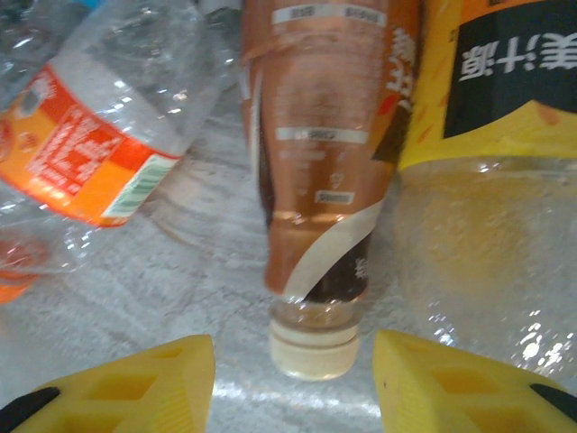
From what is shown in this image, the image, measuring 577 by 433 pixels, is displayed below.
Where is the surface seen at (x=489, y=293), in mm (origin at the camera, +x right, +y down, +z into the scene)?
(54, 21, 94)

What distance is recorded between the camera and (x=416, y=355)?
76 mm

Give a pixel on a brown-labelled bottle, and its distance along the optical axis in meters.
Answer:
(320, 172), 0.101 meters

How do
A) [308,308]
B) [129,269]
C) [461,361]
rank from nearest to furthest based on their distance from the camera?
1. [461,361]
2. [308,308]
3. [129,269]

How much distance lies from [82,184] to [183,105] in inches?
1.77

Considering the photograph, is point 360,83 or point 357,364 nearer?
point 360,83

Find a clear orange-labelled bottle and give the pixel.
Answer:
(91, 153)

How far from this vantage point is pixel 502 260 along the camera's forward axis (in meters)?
0.089

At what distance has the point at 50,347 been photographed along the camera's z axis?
0.176m

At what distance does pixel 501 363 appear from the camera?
0.071 m

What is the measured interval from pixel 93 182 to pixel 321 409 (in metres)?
0.124

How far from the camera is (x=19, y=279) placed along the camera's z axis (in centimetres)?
15.2

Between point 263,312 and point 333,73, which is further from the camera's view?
point 263,312

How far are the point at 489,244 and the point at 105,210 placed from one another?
12.3 cm

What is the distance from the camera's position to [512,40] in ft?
0.264

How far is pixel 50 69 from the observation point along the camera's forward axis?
11.1 cm

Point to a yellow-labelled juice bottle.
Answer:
[487,180]

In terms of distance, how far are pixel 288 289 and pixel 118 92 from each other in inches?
3.37

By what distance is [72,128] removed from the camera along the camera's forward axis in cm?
11.1

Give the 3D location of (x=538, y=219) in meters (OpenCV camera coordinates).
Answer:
(0.060, 0.001, 0.084)
